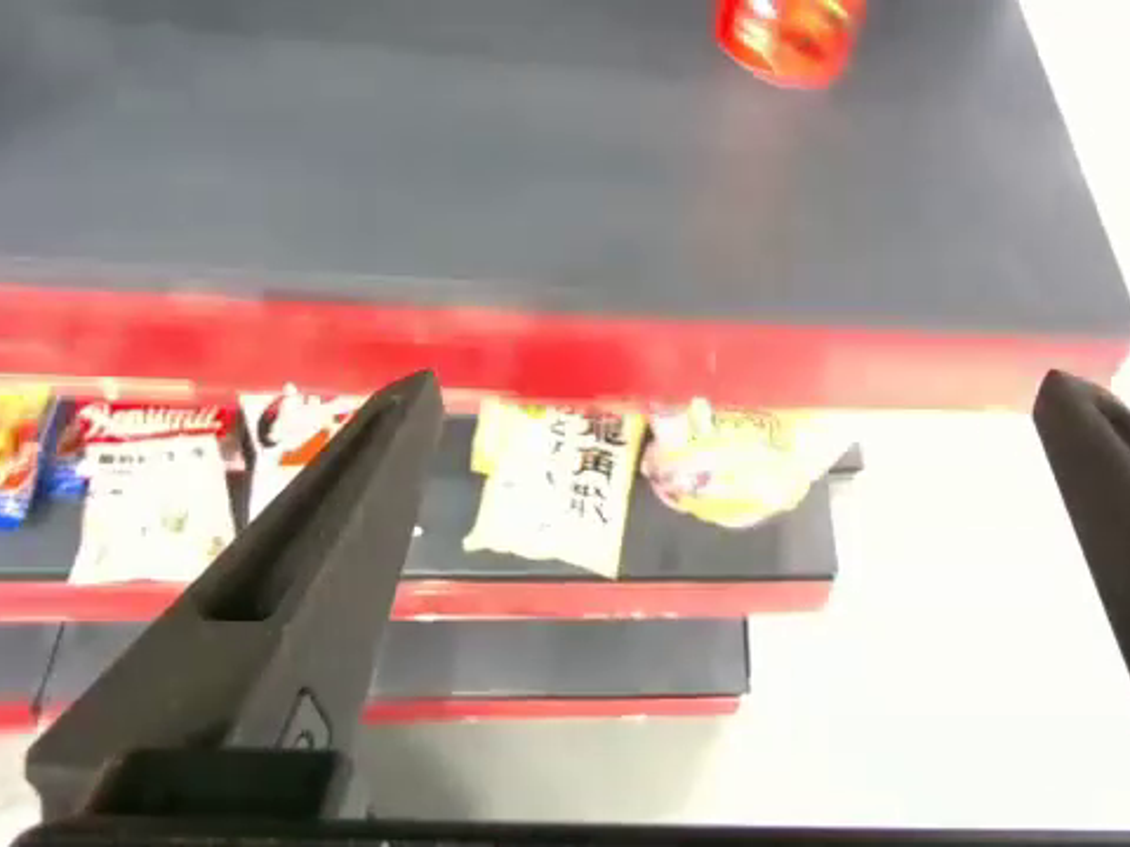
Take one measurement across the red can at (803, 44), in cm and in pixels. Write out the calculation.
Actual span: about 6.5 cm
Endpoints: (719, 44), (853, 44)
Span in pixels = 853 - 719 = 134 px
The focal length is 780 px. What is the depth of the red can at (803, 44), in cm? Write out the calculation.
Depth = focal length * actual span / span in pixels = 780 * 6.5 / 134 = 37.8 cm
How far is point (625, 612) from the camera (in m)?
0.715
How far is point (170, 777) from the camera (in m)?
0.062
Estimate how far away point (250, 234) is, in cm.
30.0
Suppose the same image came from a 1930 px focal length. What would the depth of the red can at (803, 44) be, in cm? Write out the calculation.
Depth = focal length * actual span / span in pixels = 1930 * 6.5 / 134 = 93.6 cm
